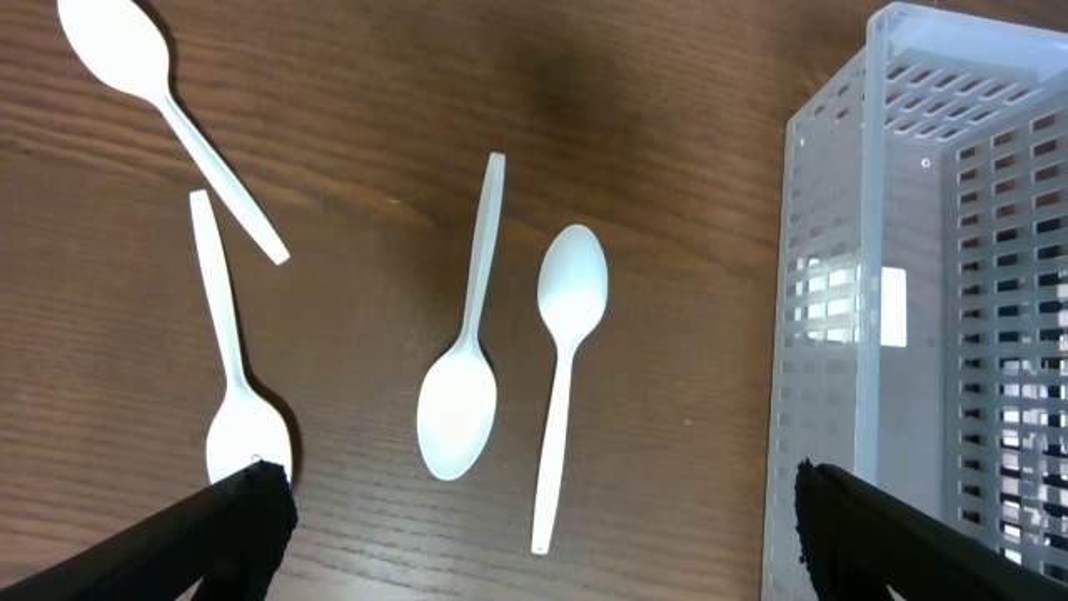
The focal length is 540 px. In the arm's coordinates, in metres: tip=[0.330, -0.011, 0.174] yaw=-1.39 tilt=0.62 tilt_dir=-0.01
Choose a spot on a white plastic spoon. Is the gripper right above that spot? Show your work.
White plastic spoon: pixel (112, 34)
Going straight down, the gripper lands at: (486, 421)
Gap right in the image ≈ -0.195 m
Gap up in the image ≈ 0.191 m
Image right, in the arm's axes = (cos(yaw), sin(yaw)) = (cos(-1.39), sin(-1.39)) = (0.180, -0.984)
Image up, in the arm's axes = (-sin(yaw), cos(yaw)) = (0.984, 0.180)
Move = gap right · image right + gap up · image up = -0.195 · (0.180, -0.984) + 0.191 · (0.984, 0.180) = (0.153, 0.226) m
Goal = tip + move = (0.330, -0.011) + (0.153, 0.226) = (0.483, 0.215) m
Length of the move = √(0.153² + 0.226²) = 0.273 m
Lined up (within 0.02 m)? 0.273 ≥ 0.02, so no
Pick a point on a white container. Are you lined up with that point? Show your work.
White container: pixel (921, 378)
Going straight down, the gripper lands at: (486, 421)
Gap right in the image ≈ 0.247 m
Gap up in the image ≈ 0.024 m
Image right, in the arm's axes = (cos(yaw), sin(yaw)) = (cos(-1.39), sin(-1.39)) = (0.180, -0.984)
Image up, in the arm's axes = (-sin(yaw), cos(yaw)) = (0.984, 0.180)
Move = gap right · image right + gap up · image up = 0.247 · (0.180, -0.984) + 0.024 · (0.984, 0.180) = (0.068, -0.239) m
Goal = tip + move = (0.330, -0.011) + (0.068, -0.239) = (0.398, -0.250) m
Length of the move = √(0.068² + (-0.239)²) = 0.248 m
Lined up (within 0.02 m)? 0.248 ≥ 0.02, so no
